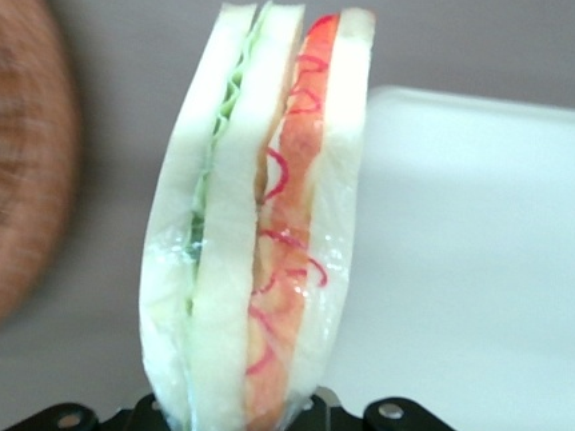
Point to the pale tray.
(540, 296)

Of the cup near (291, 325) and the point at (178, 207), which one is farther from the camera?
No cup in view, so I can't say.

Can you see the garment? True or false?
False.

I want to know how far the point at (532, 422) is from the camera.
Depth: 371 mm.

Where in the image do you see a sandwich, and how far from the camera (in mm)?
(252, 256), 118 mm

